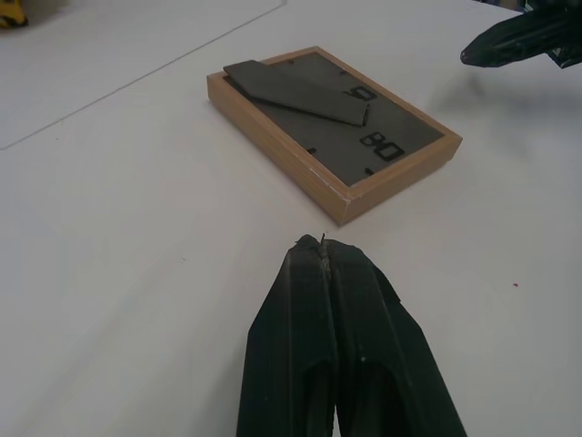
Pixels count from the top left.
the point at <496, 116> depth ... 31 cm.
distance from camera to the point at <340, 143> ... 23 cm.
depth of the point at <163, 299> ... 17 cm.
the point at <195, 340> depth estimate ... 16 cm.
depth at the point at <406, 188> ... 24 cm.
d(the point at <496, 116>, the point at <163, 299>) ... 30 cm.
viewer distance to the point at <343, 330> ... 6 cm.
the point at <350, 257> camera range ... 8 cm.
